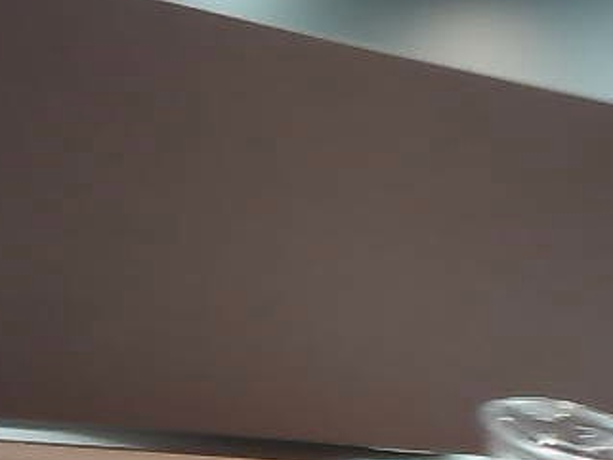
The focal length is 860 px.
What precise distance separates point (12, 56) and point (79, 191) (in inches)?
4.15

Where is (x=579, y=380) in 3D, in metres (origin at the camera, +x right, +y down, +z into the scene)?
(0.247, 0.136, 0.766)

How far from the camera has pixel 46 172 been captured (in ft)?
2.163

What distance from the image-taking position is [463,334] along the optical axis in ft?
2.423

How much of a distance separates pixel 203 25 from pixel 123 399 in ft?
0.985

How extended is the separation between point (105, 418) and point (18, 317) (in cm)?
10.7

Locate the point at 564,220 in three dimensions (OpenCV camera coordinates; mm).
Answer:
(221, -8, 734)

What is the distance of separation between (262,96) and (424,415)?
1.008 ft

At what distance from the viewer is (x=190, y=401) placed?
0.711 m

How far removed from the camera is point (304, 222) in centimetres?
69.7

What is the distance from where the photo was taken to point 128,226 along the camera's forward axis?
2.216 ft

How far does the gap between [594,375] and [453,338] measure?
14.2 centimetres

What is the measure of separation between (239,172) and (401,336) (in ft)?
0.642

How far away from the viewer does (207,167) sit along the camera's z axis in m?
0.676

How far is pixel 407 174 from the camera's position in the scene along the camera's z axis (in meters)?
0.703

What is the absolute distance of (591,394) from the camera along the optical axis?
2.529 ft

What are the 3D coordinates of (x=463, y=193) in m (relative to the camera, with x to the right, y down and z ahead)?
(0.130, -0.030, 0.714)

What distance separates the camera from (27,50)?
2.108ft
